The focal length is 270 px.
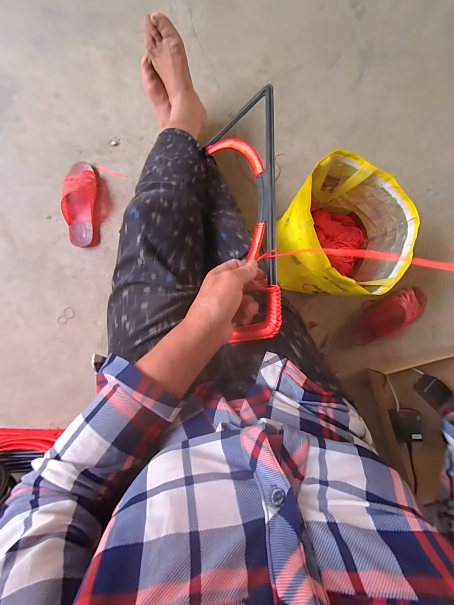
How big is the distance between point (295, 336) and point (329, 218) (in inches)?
17.29

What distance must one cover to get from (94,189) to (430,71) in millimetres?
987

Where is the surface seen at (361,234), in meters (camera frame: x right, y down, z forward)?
(0.346, -0.174, 0.703)

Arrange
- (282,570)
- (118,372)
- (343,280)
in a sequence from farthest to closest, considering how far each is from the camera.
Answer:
(343,280) → (118,372) → (282,570)

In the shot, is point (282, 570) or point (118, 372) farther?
point (118, 372)

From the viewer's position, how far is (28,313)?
2.585ft

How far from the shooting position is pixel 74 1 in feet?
2.66

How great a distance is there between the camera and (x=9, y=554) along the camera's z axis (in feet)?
0.65

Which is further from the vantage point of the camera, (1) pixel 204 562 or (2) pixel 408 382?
(2) pixel 408 382

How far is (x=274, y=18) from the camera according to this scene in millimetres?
773

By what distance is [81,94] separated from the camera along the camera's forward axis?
82.8 centimetres

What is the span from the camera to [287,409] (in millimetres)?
329

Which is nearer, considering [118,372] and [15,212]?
[118,372]

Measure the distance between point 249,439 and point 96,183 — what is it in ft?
2.63

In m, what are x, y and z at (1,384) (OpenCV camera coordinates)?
(-0.648, 0.236, 0.786)

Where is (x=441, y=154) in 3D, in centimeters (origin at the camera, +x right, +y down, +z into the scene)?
(58.7, -40.6, 74.8)

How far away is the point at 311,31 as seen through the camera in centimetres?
77.9

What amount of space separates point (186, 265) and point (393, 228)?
469 mm

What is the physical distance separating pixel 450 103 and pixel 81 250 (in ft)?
3.60

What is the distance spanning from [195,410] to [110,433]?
0.317 feet

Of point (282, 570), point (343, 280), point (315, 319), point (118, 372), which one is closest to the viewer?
point (282, 570)

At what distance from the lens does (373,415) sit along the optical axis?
0.72 m

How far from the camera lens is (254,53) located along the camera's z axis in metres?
0.78
